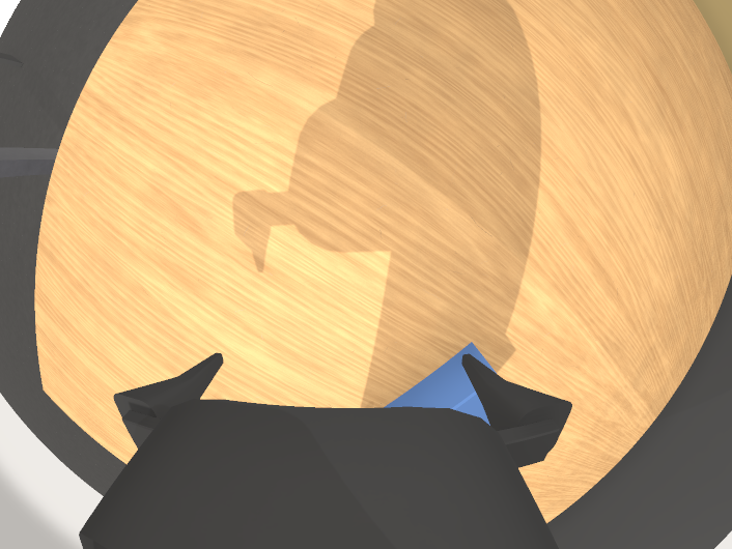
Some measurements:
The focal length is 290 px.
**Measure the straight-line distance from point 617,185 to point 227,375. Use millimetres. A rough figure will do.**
Approx. 337 mm.

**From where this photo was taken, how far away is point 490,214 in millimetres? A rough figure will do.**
Approx. 163 mm.

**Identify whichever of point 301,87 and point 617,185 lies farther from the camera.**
Point 617,185.

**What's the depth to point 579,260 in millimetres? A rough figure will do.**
Approx. 175 mm.

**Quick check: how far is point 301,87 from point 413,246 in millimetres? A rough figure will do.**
Approx. 114 mm.

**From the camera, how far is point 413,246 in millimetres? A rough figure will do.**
Approx. 165 mm.

